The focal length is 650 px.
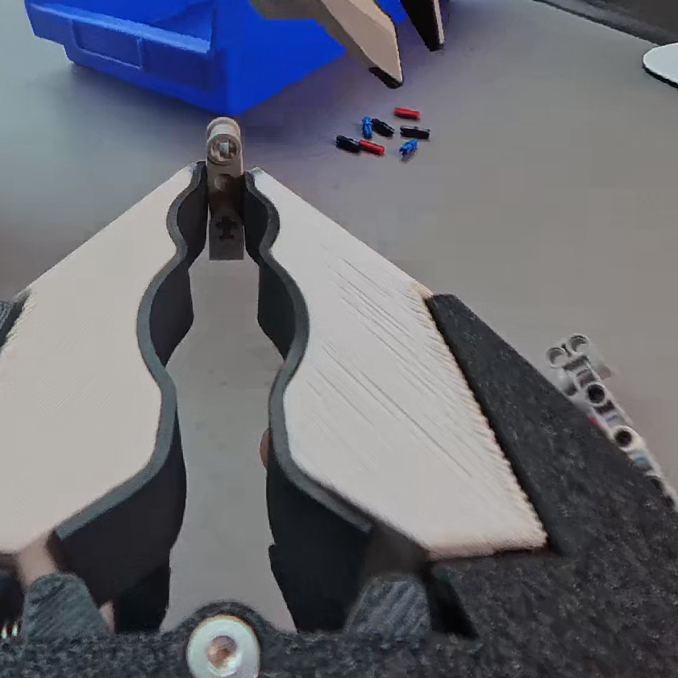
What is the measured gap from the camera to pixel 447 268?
28.8 centimetres

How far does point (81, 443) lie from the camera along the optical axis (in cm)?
7.2

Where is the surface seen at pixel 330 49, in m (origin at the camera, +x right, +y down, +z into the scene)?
(-0.009, -0.205, 0.435)

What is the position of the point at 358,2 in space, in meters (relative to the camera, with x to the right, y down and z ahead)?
(0.006, -0.129, 0.234)

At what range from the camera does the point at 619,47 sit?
1.446ft

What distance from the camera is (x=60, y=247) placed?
0.301 metres

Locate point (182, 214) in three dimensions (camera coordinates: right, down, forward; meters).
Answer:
(-0.029, -0.023, 0.112)

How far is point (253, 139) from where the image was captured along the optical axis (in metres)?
0.370

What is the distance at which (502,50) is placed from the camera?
17.53 inches

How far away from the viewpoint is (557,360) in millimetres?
237

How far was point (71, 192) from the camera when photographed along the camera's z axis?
0.335 meters

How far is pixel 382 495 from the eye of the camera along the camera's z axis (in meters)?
0.073
